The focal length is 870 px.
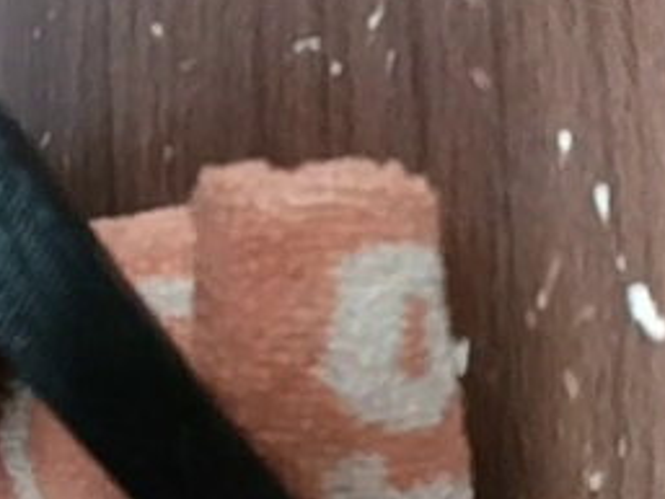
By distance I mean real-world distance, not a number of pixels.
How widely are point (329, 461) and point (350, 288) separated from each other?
16 mm

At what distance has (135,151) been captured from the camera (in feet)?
0.390

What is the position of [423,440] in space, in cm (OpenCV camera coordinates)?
(0.8, 1.7, 7.7)

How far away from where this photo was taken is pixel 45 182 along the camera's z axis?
0.058 m

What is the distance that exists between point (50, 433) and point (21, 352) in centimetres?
4.3

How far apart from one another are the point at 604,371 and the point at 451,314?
0.018 m

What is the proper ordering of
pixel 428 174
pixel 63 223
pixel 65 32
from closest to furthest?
pixel 63 223 < pixel 428 174 < pixel 65 32

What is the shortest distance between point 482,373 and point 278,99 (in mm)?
44

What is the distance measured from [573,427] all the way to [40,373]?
0.056 meters

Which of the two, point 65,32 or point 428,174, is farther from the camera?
point 65,32

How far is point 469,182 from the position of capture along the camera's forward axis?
0.098 meters

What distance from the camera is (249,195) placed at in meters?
0.078

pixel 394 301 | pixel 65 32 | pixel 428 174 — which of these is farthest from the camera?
pixel 65 32

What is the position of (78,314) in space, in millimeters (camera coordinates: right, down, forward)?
(-17, 4, 58)

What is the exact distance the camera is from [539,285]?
9.2cm

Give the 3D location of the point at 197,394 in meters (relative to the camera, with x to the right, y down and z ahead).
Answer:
(-0.010, 0.011, 0.063)

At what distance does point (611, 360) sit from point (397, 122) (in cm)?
3.7

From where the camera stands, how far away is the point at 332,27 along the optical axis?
109 mm

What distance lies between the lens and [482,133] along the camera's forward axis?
9.8 cm

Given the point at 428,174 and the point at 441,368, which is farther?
the point at 428,174

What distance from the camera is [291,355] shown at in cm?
7.6

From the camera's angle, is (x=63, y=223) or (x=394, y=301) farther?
(x=394, y=301)

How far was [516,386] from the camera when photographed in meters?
0.091
